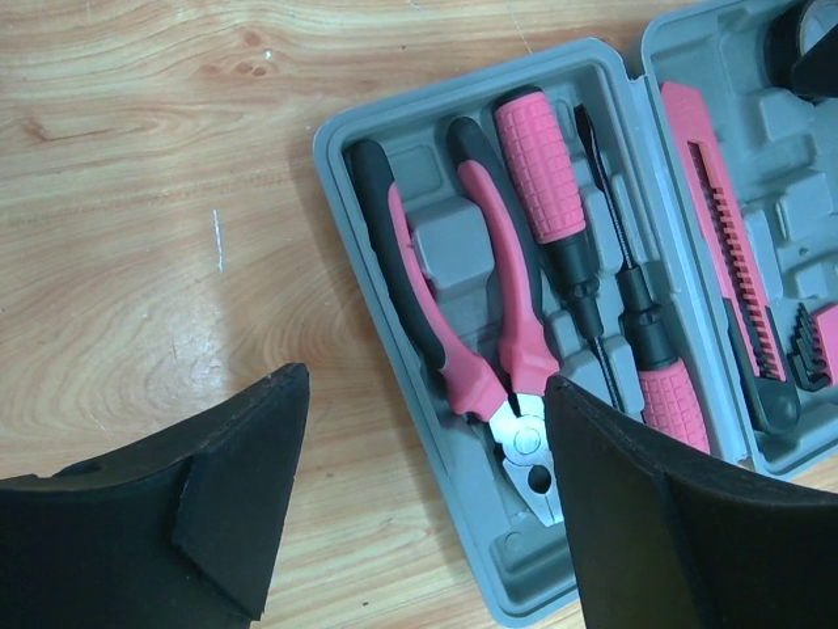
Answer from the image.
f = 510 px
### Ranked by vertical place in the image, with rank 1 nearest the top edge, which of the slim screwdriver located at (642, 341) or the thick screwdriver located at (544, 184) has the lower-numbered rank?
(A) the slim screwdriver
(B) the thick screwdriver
B

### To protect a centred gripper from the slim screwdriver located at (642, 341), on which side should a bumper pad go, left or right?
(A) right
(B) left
A

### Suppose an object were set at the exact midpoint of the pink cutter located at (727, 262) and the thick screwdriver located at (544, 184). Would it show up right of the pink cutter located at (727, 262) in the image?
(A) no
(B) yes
A

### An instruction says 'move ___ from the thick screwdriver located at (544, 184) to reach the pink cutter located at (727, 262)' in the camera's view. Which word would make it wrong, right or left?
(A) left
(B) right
A

